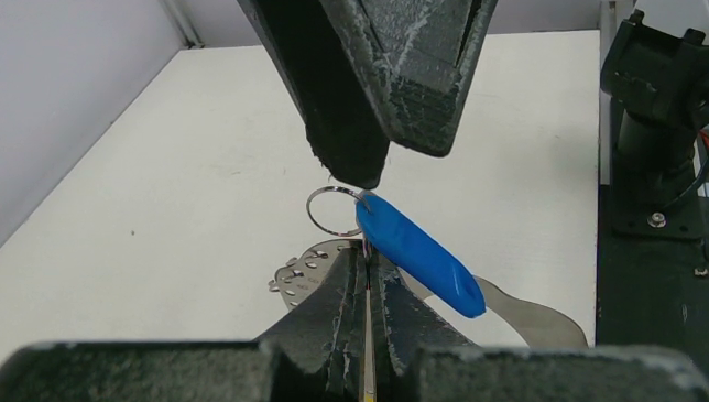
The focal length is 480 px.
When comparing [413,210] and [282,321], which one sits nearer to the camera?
[282,321]

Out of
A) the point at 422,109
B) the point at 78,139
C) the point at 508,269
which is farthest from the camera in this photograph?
the point at 78,139

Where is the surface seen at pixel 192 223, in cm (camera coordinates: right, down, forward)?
(-18.8, 2.6, 56.3)

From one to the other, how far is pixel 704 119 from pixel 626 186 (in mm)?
86

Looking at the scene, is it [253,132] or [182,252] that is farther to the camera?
[253,132]

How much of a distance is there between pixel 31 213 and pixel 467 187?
0.576 m

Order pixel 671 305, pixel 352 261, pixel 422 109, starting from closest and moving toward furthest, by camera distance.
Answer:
pixel 422 109
pixel 352 261
pixel 671 305

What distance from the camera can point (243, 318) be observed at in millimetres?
457

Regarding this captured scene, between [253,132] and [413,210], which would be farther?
[253,132]

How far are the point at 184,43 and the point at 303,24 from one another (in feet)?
2.794

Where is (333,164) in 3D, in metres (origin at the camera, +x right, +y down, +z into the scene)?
(-0.005, -0.009, 0.125)

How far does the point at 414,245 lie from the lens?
126mm

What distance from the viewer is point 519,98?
55.8 cm

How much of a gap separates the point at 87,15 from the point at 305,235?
494 mm

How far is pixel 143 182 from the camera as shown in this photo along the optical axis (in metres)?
0.637

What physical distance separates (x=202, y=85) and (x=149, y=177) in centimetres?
19.9

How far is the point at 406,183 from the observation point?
51.5cm

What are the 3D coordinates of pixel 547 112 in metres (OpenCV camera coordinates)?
(0.219, -0.100, 0.531)

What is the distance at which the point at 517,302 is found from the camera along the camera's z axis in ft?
1.277

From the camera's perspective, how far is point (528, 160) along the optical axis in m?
0.492

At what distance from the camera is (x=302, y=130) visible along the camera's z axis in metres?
0.623

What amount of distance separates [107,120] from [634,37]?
71.4 cm

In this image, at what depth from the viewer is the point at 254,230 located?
52.9cm
